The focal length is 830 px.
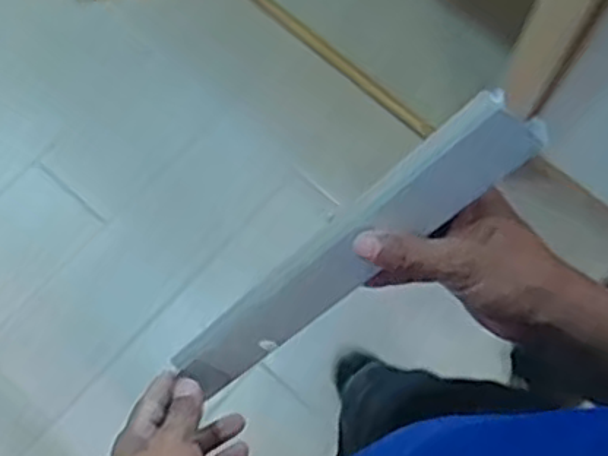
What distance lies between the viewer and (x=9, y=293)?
1.560 meters

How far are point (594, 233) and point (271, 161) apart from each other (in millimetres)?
624

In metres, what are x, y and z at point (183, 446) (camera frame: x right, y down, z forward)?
(-0.081, 0.147, 0.552)

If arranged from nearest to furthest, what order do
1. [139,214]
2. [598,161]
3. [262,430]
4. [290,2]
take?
[598,161] < [262,430] < [139,214] < [290,2]

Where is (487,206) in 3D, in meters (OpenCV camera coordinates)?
(0.112, -0.013, 0.508)

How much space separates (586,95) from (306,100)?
0.605 m

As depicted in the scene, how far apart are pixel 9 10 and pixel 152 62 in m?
0.281

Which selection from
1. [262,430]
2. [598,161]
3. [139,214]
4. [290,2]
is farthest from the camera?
[290,2]

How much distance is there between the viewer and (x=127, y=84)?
1620mm

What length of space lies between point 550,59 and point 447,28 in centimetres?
43.6

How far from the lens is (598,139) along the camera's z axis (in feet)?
4.013

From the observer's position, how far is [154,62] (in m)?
1.623

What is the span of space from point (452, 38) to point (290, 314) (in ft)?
4.537

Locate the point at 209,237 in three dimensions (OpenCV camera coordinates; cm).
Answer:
(-18.8, 1.9, 164.3)

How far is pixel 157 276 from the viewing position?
64.17 inches

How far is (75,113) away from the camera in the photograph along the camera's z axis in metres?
1.605

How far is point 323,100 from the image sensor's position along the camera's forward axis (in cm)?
163.9

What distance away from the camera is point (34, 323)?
156.0 centimetres

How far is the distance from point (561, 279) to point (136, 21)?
1297 millimetres

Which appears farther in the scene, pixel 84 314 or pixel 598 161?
pixel 84 314

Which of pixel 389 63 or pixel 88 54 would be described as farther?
pixel 389 63

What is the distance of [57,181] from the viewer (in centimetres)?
161.5
